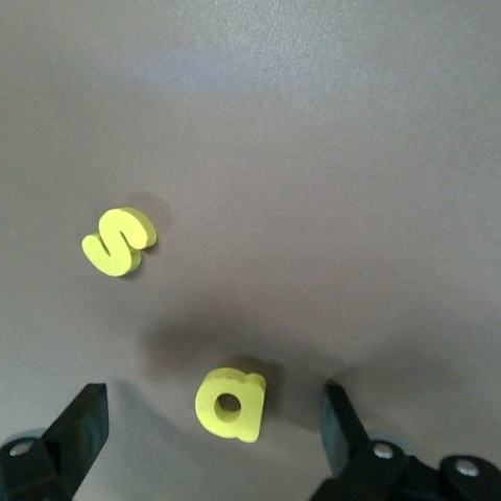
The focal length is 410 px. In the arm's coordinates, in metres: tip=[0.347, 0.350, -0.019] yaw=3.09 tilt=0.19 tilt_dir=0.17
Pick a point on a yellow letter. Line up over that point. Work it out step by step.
Yellow letter: pixel (240, 423)
Spot straight below the gripper: (218, 399)
Gap right in the picture ≈ 0.012 m
Gap up in the picture ≈ 0.000 m
Picture right, in the arm's axes = (cos(yaw), sin(yaw)) = (cos(3.09), sin(3.09)) = (-0.999, 0.052)
Picture up, in the arm's axes = (-sin(yaw), cos(yaw)) = (-0.052, -0.999)
Move = gap right * picture right + gap up * picture up = 0.012 * (-0.999, 0.052) + 0.000 * (-0.052, -0.999) = (-0.012, 0.001) m
New position = tip + move = (0.347, 0.350) + (-0.012, 0.001) = (0.335, 0.351) m
Distance to move = sqrt((-0.012)^2 + 0.001^2) = 0.012 m
Lined up before the move (within 0.02 m)? 0.012 < 0.02, so yes
